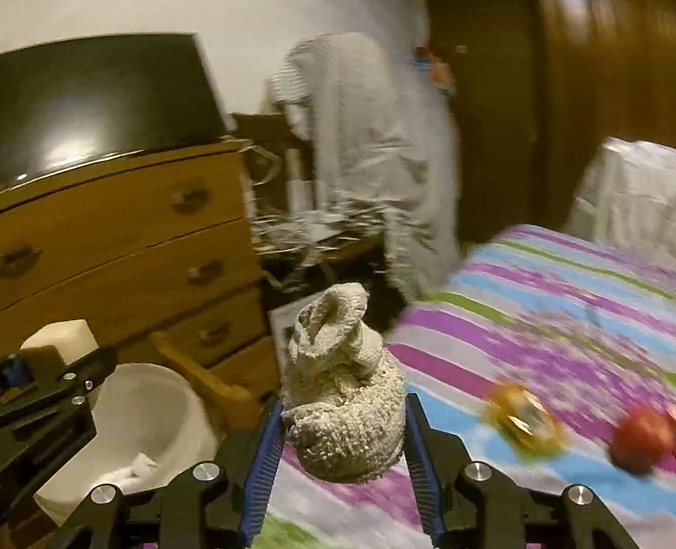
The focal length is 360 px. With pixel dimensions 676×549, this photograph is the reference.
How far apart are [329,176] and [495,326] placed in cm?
106.0

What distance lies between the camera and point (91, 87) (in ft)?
2.392

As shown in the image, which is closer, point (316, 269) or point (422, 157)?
point (316, 269)

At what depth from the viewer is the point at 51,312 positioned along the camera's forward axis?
55.5 cm

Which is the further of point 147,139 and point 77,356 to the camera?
point 147,139

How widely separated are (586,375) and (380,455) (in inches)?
18.22

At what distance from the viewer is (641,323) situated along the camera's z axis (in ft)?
1.702

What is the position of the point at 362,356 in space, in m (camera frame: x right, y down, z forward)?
(0.007, 0.024, 0.102)

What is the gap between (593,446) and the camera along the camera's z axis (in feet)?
0.930

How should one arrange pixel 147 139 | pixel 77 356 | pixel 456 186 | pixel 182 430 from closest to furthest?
pixel 77 356, pixel 182 430, pixel 147 139, pixel 456 186

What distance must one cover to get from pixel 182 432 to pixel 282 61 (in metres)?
1.595

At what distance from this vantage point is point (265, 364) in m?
1.067

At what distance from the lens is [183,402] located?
393 millimetres

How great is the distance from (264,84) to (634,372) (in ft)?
5.206

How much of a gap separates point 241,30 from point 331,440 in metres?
1.614

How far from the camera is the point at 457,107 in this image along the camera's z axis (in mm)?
2356

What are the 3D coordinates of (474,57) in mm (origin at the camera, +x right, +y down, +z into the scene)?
(995, -1654, 2150)

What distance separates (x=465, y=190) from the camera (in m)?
2.486

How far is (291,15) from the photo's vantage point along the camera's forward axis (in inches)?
54.43

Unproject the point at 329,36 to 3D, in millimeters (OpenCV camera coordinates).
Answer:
(-41, -1062, 1313)

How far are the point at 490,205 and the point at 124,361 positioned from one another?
2.453 m

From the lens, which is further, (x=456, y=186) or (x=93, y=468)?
(x=456, y=186)

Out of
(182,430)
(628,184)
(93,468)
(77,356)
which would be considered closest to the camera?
(77,356)
